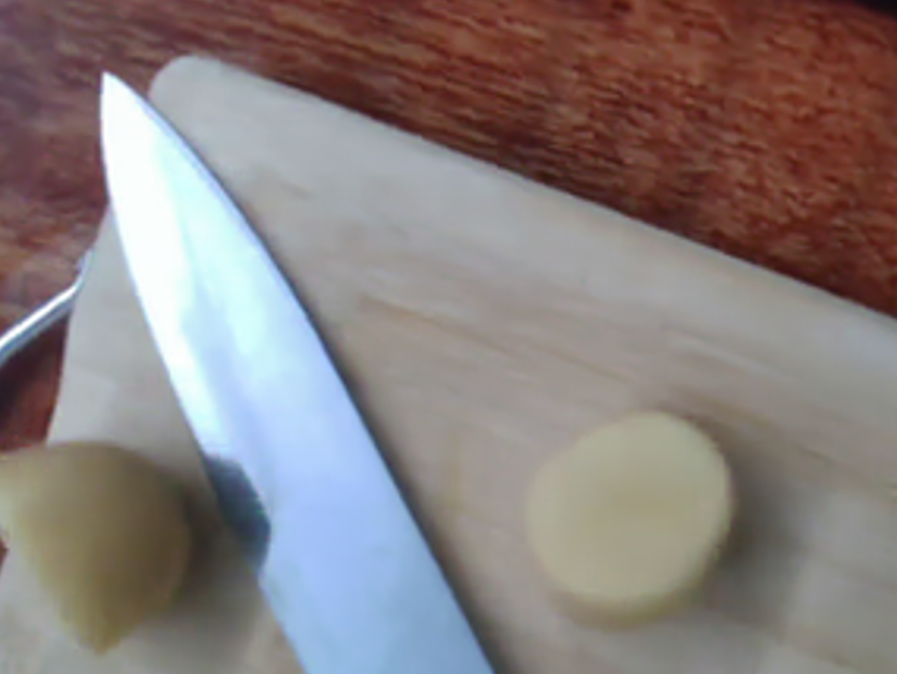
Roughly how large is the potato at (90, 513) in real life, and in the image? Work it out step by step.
Real span ≈ 4.3 cm
Opposite edges: (44, 449), (159, 611)
Apparent span = √((159 − 44)² + (611 − 449)²) = 199 px
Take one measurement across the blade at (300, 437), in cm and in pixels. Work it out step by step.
Real span ≈ 3.8 cm
Opposite edges: (214, 483), (356, 409)
Apparent span = √((356 − 214)² + (483 − 409)²) = 160 px
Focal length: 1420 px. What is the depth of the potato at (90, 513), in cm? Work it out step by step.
Depth = focal length × real span / apparent span = 1420 × 4.3 / 199 = 30.7 cm
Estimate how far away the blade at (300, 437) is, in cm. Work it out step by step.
Depth = focal length × real span / apparent span = 1420 × 3.8 / 160 = 33.7 cm
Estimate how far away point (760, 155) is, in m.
0.339
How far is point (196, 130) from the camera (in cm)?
32.7
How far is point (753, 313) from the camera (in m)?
0.324
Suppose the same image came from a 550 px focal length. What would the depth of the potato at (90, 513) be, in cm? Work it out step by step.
Depth = focal length × real span / apparent span = 550 × 4.3 / 199 = 11.9 cm
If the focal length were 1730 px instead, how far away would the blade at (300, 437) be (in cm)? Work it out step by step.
Depth = focal length × real span / apparent span = 1730 × 3.8 / 160 = 41.1 cm
